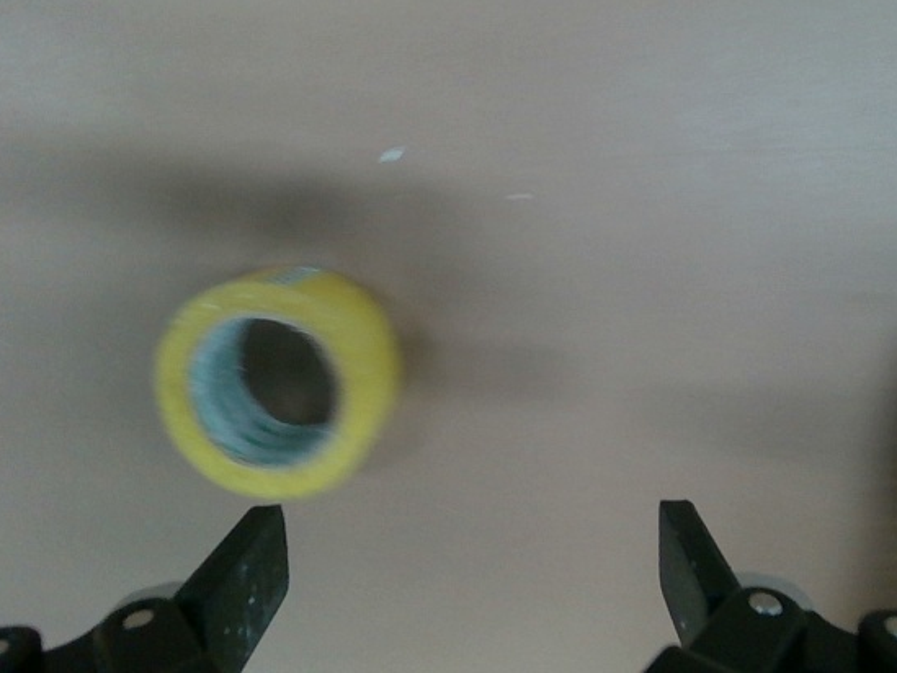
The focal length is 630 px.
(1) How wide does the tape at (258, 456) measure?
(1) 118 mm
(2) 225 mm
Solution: (1)
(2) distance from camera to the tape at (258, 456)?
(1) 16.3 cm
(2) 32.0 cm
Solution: (2)
